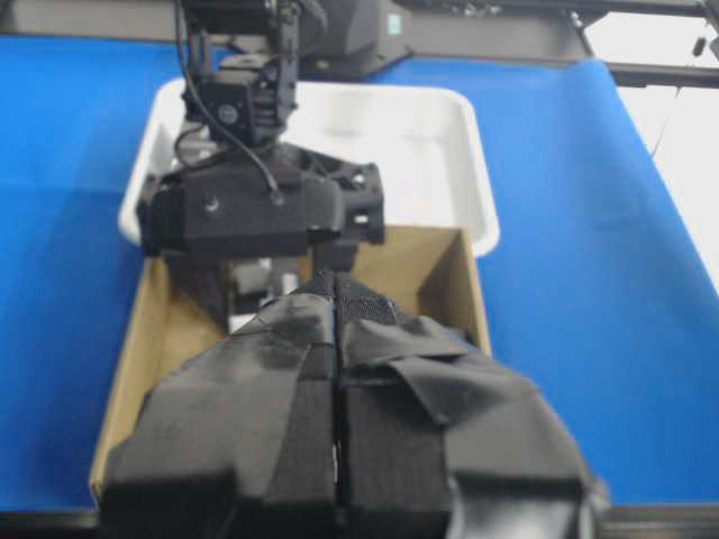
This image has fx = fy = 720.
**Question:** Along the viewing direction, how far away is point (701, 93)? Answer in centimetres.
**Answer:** 77.1 centimetres

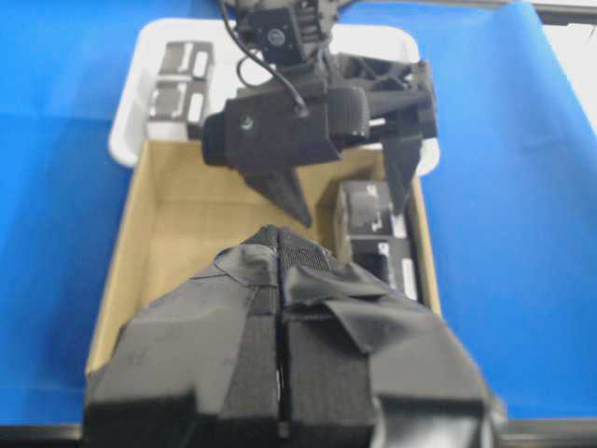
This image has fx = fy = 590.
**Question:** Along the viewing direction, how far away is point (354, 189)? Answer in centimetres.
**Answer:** 46.5 centimetres

